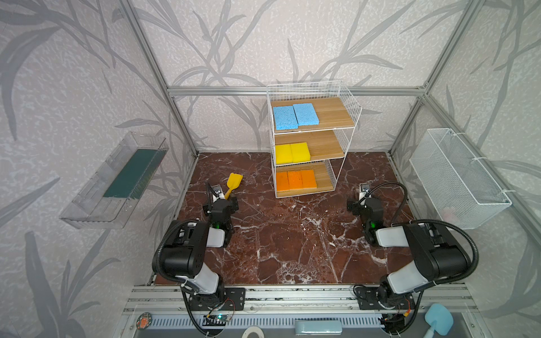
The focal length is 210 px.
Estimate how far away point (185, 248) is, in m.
0.476
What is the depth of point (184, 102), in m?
1.025
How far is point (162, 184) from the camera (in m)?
0.971
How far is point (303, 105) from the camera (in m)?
0.805
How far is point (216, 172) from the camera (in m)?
1.140
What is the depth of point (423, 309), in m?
0.732
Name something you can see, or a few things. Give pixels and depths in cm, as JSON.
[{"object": "beige orange scrub sponge", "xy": [285, 180], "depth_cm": 106.8}, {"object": "white wire wooden shelf", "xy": [312, 124], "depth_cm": 74.2}, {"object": "yellow toy shovel", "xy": [234, 181], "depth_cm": 109.2}]
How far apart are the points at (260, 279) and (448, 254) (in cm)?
61.4
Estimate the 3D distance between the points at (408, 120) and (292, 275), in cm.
95.0
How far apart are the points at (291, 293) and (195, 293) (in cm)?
33.7
